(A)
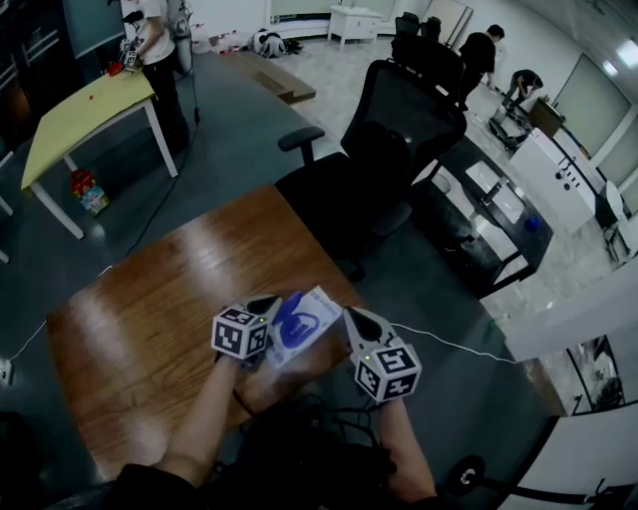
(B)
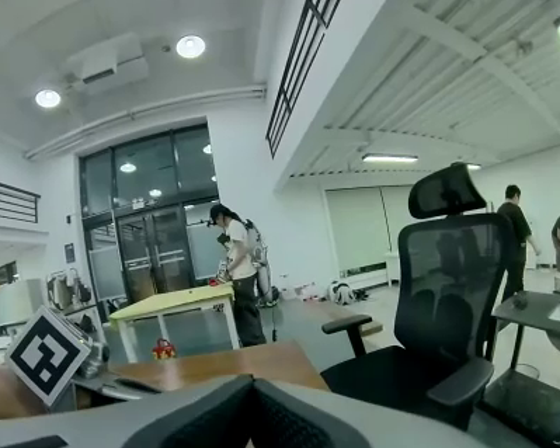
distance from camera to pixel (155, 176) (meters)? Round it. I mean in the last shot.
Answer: 4.5
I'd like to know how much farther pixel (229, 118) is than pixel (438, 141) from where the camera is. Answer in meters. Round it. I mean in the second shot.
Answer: 1.1
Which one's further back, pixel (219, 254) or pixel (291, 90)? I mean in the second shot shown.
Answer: pixel (219, 254)
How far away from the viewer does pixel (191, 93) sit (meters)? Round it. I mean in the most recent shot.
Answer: 4.2
